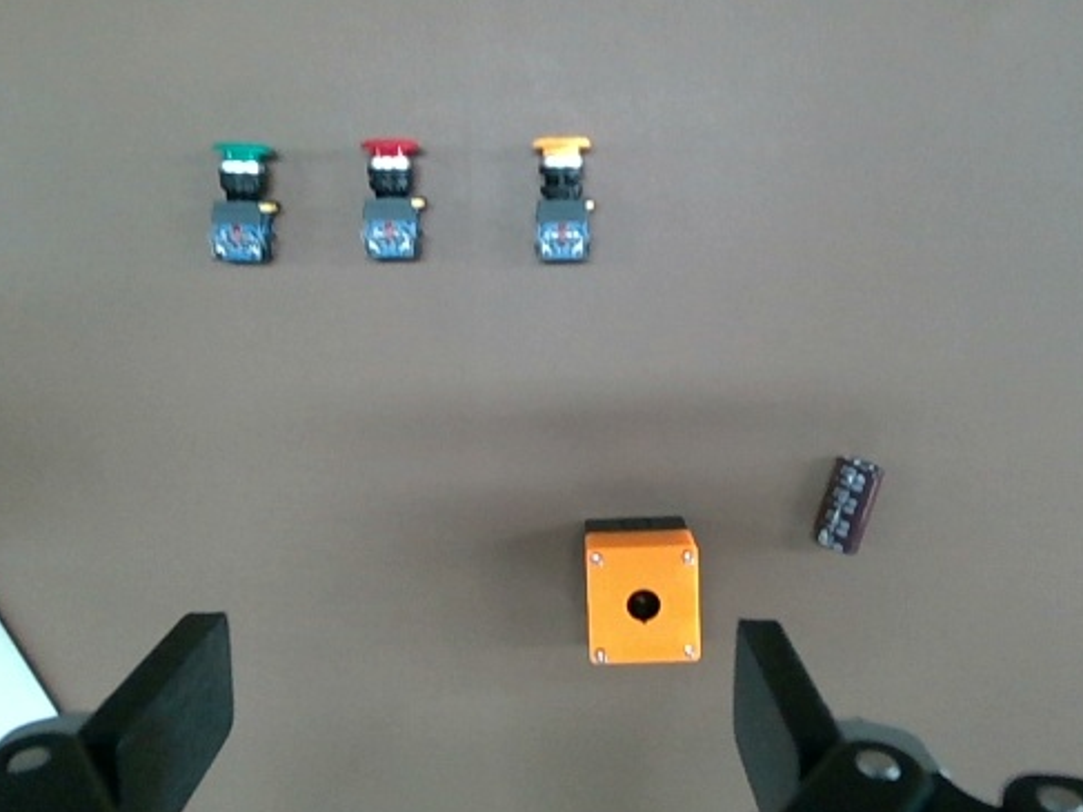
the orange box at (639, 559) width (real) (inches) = 2.8
